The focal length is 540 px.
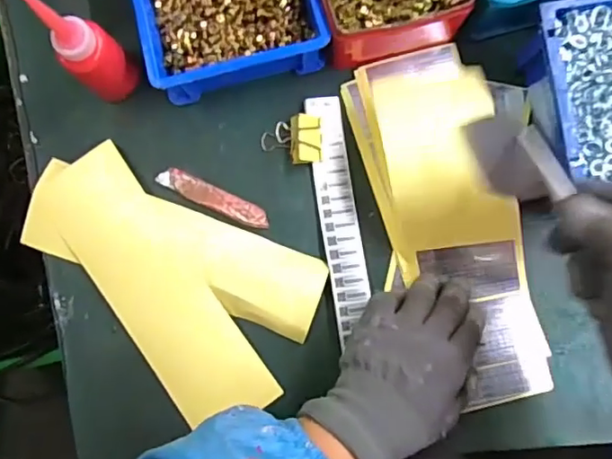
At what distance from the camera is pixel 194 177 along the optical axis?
471mm

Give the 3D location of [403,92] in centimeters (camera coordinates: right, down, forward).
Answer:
(7.7, -11.0, 43.9)

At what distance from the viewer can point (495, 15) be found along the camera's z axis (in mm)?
464

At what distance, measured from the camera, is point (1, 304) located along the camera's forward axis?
101.1 cm

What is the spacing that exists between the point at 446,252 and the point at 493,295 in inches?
1.99

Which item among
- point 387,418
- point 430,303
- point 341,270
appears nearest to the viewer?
point 387,418

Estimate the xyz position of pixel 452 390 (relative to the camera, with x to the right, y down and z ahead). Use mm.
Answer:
(101, 113, 397)

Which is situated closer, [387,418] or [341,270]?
[387,418]

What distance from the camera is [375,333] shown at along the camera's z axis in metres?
0.405

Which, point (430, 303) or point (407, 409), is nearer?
point (407, 409)

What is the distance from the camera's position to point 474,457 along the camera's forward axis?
1282 mm

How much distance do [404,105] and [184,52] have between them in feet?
0.605

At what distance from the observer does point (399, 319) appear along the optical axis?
415 mm

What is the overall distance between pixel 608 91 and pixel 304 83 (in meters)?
0.233

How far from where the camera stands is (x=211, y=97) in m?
0.486

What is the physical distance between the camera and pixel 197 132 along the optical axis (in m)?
0.479

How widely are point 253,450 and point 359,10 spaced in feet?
1.085

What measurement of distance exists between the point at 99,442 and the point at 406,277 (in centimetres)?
29.8

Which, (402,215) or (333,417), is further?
(402,215)

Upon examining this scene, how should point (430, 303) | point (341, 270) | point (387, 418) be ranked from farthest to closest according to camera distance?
point (341, 270) > point (430, 303) > point (387, 418)

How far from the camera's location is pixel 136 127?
1.594 feet

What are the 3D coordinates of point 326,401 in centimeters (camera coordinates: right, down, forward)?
(1.4, 12.3, 39.4)

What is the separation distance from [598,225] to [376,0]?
235mm
